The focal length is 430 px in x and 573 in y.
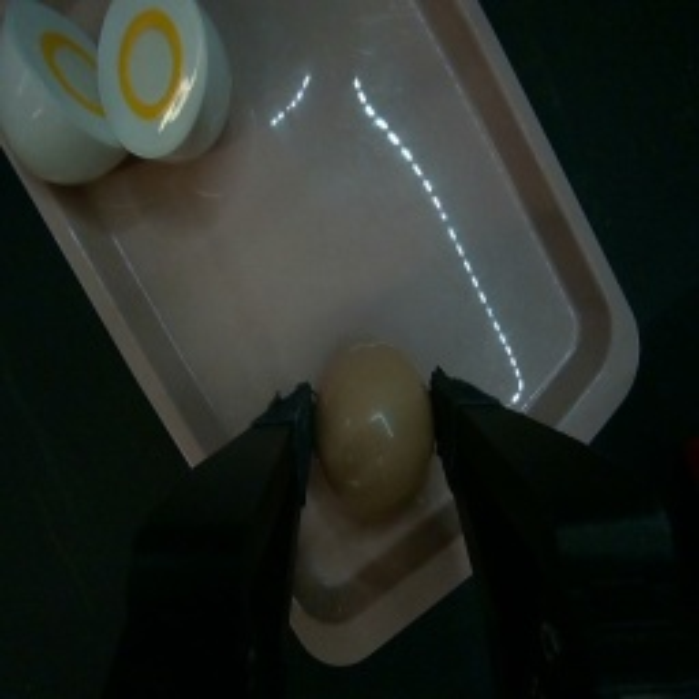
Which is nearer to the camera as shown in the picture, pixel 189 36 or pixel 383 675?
pixel 189 36

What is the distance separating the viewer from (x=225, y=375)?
0.523 feet

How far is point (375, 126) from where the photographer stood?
16.0 cm

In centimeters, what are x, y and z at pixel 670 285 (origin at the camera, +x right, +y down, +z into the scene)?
(12.5, -1.8, 16.6)

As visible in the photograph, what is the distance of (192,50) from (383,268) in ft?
0.267

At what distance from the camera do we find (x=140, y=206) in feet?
0.516

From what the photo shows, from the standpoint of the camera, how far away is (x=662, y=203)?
0.166 meters

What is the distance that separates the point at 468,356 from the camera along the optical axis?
0.162 metres

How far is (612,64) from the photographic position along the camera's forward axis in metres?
0.165

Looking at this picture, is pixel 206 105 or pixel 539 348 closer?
pixel 206 105

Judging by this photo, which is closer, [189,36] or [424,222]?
[189,36]

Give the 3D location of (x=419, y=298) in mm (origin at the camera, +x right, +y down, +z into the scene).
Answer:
(25, -14, 161)

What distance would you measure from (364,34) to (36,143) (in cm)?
11.2

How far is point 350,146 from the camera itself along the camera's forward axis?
0.524 feet

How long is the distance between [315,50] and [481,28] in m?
0.060

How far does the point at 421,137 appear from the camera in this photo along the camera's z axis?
0.160 meters

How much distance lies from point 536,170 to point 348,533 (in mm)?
121

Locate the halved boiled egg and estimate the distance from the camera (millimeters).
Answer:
[105,77], 128 millimeters

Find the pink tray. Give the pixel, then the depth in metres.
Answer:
[520,247], 0.162 metres
